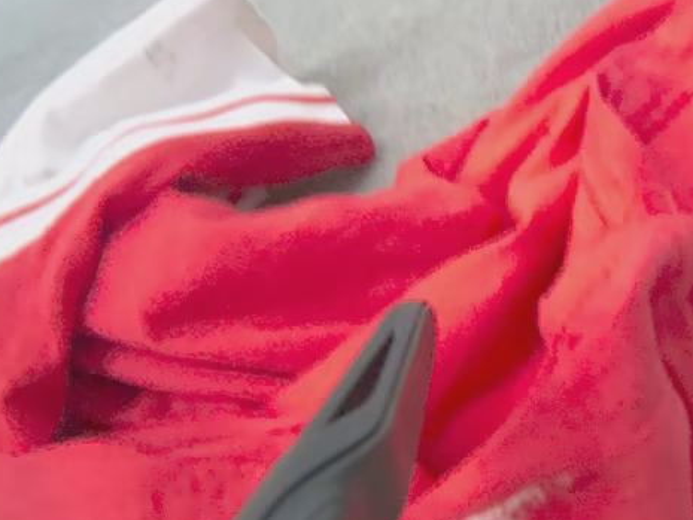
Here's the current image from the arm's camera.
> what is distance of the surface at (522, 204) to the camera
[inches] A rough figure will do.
7 in
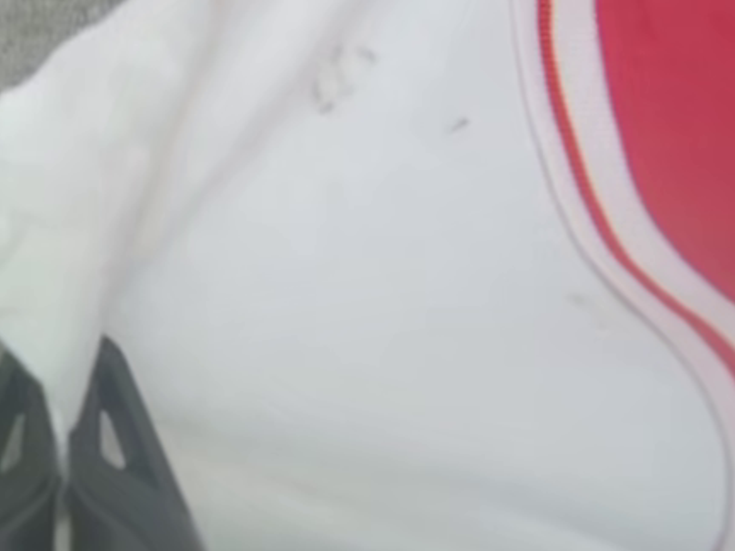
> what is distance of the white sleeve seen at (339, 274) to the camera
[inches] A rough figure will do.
6 in
